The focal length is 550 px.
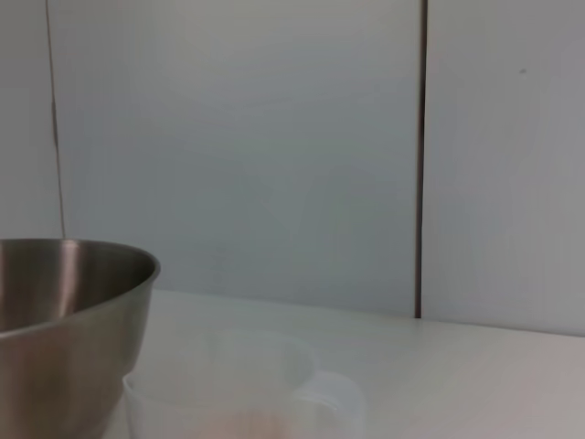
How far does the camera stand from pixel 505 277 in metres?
0.454

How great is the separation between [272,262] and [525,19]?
0.968ft

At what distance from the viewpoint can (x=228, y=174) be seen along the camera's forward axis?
0.533 metres

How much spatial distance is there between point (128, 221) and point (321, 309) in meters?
0.230

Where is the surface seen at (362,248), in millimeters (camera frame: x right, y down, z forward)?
(57, 25, 496)

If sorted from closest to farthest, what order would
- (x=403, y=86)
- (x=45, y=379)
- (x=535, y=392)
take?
(x=45, y=379), (x=535, y=392), (x=403, y=86)

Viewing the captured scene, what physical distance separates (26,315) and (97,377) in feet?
0.476

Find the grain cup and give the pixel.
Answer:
[233, 389]

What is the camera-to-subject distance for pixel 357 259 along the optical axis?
499 millimetres

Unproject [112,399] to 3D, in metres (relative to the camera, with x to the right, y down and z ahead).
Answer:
(-0.087, 0.084, 0.262)

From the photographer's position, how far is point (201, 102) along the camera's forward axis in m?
0.530

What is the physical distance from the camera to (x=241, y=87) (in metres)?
0.510

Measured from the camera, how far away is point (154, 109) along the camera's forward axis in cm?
55.1

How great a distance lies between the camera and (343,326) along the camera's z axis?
1.560 feet

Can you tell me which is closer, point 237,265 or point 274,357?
point 274,357

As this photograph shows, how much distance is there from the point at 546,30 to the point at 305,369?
30.3 cm

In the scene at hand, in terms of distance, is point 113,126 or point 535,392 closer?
point 535,392

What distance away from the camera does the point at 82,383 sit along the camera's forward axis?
0.773 ft
